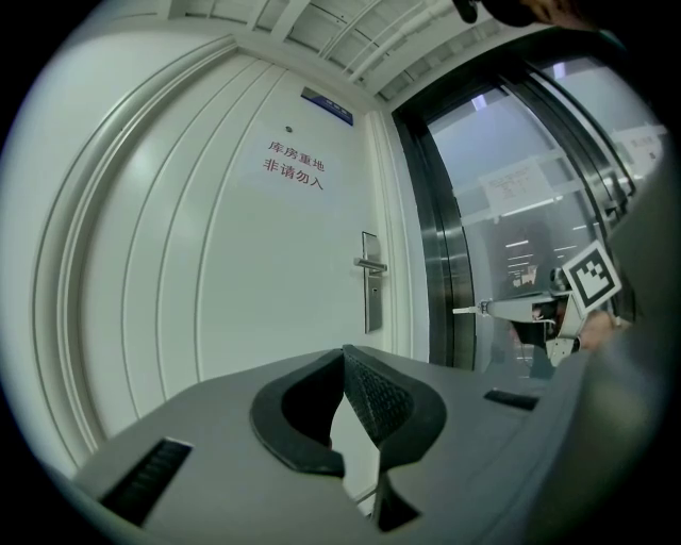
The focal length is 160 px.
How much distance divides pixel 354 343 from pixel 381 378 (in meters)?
0.41

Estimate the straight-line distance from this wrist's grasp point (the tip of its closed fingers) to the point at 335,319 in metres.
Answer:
0.32

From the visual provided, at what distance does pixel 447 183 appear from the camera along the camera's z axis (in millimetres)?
792

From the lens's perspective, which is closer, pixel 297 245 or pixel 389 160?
pixel 297 245

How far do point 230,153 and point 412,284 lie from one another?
2.334ft

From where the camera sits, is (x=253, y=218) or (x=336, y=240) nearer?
(x=253, y=218)

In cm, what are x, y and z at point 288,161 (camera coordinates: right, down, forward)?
(-16.1, -32.5, 40.9)

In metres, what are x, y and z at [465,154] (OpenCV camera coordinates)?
(0.733, -0.694, 0.695)

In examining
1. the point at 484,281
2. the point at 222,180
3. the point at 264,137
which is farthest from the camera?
the point at 484,281

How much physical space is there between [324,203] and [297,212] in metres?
0.10

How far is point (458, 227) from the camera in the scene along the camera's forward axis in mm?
736

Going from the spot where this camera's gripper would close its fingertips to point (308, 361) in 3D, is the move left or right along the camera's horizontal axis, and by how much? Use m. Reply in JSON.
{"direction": "left", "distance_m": 0.029}

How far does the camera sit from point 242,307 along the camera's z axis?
0.29m

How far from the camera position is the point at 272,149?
0.38 meters

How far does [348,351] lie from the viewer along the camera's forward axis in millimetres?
97

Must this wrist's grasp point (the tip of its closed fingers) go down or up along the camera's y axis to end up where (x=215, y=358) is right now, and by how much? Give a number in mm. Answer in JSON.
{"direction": "down", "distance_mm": 117}

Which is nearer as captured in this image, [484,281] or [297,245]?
[297,245]

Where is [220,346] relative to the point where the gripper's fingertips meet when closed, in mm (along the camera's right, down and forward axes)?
(-246, 95, 140)

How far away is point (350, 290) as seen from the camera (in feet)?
1.54

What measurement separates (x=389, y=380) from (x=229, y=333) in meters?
0.33

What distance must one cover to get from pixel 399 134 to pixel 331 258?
3.922 feet

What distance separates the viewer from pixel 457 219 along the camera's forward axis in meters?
0.74

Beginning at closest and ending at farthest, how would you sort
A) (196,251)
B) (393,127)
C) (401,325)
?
(196,251)
(401,325)
(393,127)

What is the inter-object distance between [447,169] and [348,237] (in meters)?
0.87

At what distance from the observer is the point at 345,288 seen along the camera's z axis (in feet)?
1.51

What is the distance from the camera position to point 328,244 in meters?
0.45

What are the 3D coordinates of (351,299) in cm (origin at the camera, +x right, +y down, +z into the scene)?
(2.5, 8.7, 46.7)
